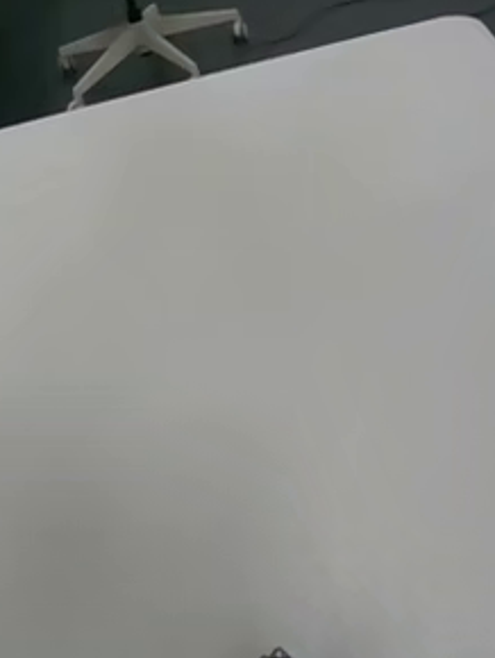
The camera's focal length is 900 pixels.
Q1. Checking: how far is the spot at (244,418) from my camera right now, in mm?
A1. 702 mm.

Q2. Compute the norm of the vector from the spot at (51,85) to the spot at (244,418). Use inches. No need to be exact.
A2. 105 in.

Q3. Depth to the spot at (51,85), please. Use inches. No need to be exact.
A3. 123 in.

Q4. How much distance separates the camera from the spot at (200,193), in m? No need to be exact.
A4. 0.98 m.

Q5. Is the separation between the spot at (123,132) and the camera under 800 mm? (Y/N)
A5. N.

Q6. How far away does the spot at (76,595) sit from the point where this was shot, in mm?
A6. 606 mm.

